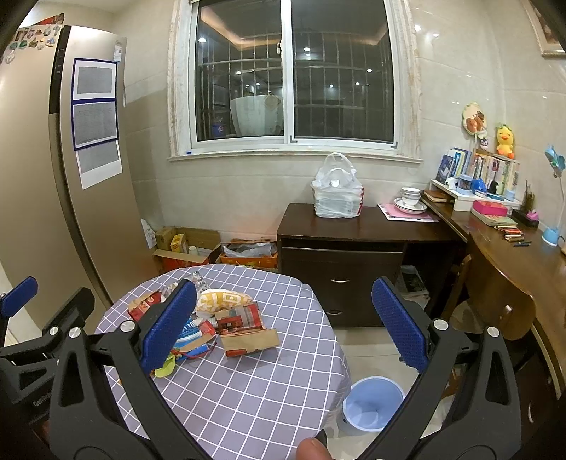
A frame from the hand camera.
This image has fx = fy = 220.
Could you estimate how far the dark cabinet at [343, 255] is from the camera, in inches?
It's 35.2 inches away.
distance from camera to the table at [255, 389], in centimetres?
Looks like 27.8 centimetres.
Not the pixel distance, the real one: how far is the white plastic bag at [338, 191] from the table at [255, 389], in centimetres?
They're about 89.4 centimetres apart.
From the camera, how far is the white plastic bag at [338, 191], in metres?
I'd estimate 1.011 metres.
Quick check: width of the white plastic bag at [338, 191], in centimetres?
I'd estimate 25.1 centimetres.
